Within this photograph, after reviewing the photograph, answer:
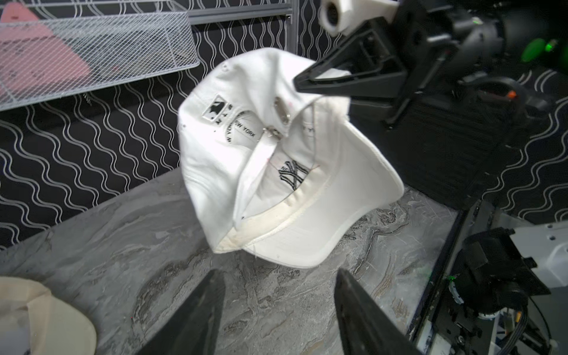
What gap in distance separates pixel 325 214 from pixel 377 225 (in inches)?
12.95

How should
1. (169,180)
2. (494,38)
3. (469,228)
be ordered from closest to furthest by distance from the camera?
1. (494,38)
2. (469,228)
3. (169,180)

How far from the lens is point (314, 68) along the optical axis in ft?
0.579

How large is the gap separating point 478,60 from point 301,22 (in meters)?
0.755

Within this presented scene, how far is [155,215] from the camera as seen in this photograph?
52.3 centimetres

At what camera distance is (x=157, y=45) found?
400mm

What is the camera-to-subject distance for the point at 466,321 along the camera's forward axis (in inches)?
13.44

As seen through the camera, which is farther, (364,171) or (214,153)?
(214,153)

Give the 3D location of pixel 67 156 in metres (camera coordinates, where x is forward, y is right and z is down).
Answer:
(0.491, -0.527, -0.027)

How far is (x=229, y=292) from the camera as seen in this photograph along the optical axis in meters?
0.388

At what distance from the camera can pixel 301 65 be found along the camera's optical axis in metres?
0.185

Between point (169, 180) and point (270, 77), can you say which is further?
point (169, 180)

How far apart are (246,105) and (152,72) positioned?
320 mm

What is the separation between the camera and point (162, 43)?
0.404 m

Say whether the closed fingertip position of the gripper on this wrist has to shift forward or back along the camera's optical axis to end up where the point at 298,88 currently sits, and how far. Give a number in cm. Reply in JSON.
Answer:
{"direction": "forward", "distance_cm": 7.9}

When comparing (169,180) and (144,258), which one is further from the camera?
(169,180)

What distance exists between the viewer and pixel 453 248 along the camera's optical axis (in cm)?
45.0

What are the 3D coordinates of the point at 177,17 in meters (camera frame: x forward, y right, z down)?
(0.412, -0.213, -0.292)

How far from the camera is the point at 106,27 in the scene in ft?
1.144

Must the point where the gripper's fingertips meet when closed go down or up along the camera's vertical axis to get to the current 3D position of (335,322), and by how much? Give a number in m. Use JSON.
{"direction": "down", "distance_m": 0.206}

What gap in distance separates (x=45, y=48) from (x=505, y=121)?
0.817 meters

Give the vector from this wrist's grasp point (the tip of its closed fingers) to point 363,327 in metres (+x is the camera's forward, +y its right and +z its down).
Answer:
(-0.030, 0.028, -0.001)

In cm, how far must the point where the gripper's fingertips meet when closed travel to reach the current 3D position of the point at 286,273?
35.4

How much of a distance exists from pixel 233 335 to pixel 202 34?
689 millimetres

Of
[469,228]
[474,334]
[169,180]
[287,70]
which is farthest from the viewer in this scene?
[169,180]

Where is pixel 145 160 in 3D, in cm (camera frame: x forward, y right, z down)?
(61.5, -41.5, -2.2)

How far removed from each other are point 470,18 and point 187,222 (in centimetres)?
56.6
